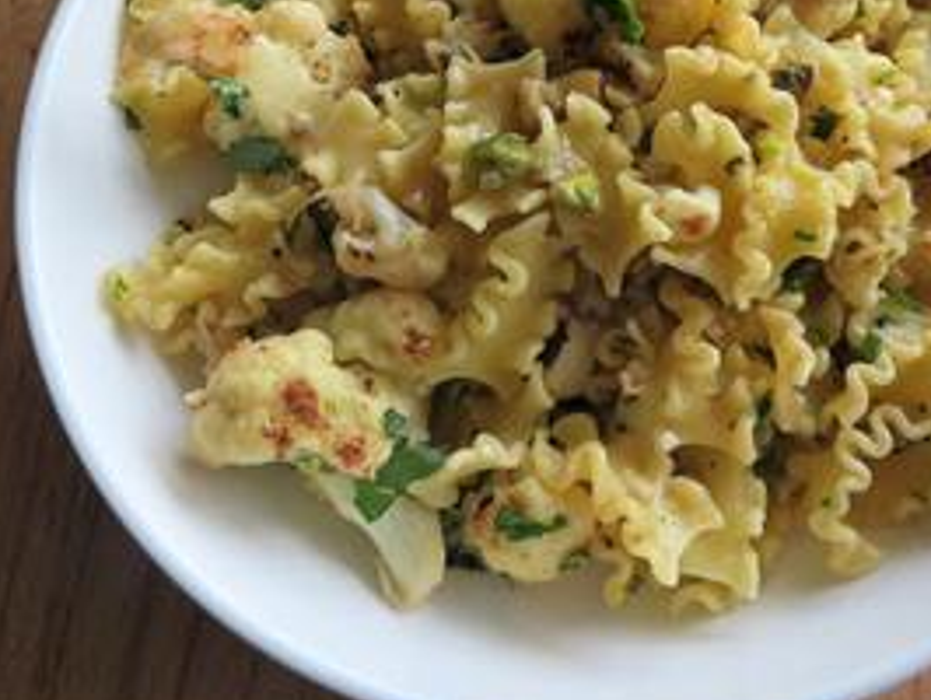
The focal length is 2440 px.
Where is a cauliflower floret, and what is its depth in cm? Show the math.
Pixel: (288, 407)
Edge pixels: (190, 397), (383, 418)
Span in the image = sqrt((383 - 190)^2 + (418 - 397)^2) = 194 px
Real span ≈ 4.1 cm
Distance = focal length * real span / span in the image = 2440 * 4.1 / 194 = 51.6 cm
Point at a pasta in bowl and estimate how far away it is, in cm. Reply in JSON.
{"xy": [603, 197], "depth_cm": 54.0}
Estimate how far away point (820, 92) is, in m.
0.558
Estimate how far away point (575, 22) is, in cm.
56.1
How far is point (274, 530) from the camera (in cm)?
53.4
